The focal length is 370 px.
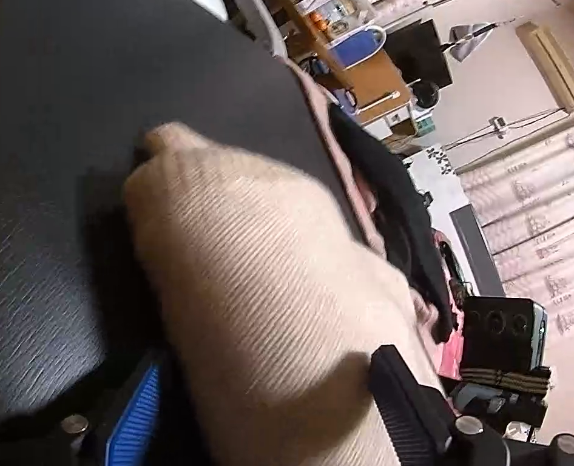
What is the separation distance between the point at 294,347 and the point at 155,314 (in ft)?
0.21

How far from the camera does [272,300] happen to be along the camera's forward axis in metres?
0.12

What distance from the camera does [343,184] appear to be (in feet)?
1.64

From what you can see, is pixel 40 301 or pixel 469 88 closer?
pixel 40 301

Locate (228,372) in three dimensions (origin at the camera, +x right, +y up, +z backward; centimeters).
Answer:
(-1.8, -4.4, -11.2)

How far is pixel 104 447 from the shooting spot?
67 mm

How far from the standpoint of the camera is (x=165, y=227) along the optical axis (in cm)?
12.6

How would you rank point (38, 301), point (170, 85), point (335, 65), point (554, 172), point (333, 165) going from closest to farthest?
1. point (38, 301)
2. point (170, 85)
3. point (333, 165)
4. point (335, 65)
5. point (554, 172)

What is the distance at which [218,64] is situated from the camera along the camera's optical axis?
31.0 centimetres

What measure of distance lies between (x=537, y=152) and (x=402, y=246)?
282.7cm

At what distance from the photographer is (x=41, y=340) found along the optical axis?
96 millimetres

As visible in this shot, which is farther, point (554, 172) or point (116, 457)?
point (554, 172)

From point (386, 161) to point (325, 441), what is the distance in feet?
1.70

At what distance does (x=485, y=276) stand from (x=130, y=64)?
10.010 ft

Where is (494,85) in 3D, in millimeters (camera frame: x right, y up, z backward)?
(1707, 1216, -2559)

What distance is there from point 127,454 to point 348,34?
1.62 m

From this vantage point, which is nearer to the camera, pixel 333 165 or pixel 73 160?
pixel 73 160

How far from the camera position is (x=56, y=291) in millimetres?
108

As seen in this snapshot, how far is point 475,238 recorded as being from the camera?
2709mm

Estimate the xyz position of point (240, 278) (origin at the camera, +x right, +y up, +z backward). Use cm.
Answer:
(-1.5, -1.5, -12.1)

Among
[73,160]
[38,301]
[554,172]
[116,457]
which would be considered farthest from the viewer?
[554,172]

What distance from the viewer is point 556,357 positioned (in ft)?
8.51

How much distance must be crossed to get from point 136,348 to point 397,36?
2514mm
